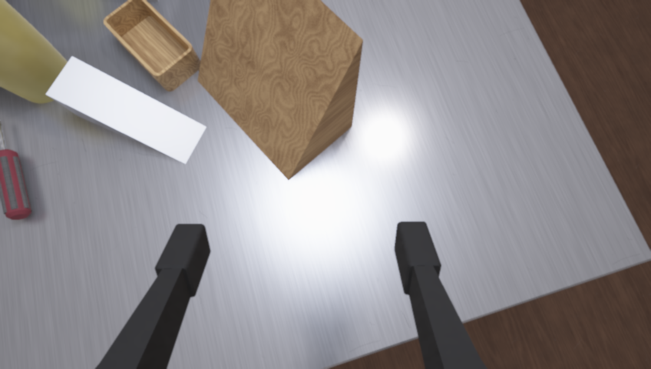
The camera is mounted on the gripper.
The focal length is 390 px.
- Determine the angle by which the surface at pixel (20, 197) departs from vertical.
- 39°
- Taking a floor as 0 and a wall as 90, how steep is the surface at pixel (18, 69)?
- 88°
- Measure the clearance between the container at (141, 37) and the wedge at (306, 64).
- 0.9 centimeters
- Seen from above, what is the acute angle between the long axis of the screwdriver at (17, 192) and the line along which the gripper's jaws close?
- 68°
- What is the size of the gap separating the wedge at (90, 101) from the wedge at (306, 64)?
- 2.6 centimeters
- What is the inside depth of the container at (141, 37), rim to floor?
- 2.9 centimeters
